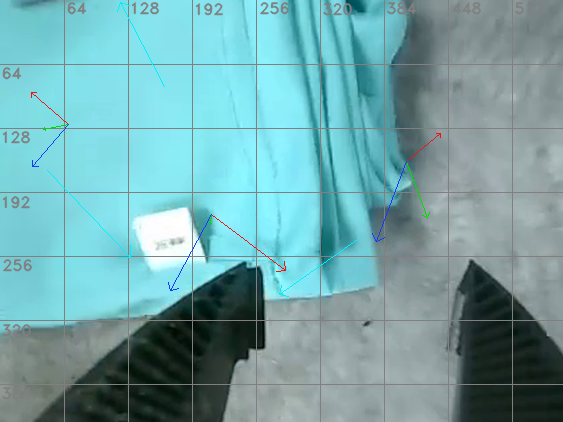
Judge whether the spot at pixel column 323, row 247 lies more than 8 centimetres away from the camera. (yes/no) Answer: Yes
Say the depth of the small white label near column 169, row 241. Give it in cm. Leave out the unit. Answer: 17.9
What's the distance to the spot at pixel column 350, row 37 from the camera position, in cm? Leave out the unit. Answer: 15.9
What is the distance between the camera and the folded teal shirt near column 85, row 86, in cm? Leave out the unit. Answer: 17.1
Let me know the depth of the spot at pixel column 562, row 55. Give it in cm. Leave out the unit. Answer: 16.8
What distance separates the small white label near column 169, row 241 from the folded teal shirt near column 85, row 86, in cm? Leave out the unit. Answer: 4.9
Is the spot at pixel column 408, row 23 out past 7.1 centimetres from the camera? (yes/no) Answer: Yes
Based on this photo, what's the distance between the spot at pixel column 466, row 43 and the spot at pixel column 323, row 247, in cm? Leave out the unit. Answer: 7.1
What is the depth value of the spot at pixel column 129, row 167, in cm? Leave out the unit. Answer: 17.6
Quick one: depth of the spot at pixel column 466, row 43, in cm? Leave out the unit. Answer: 17.1
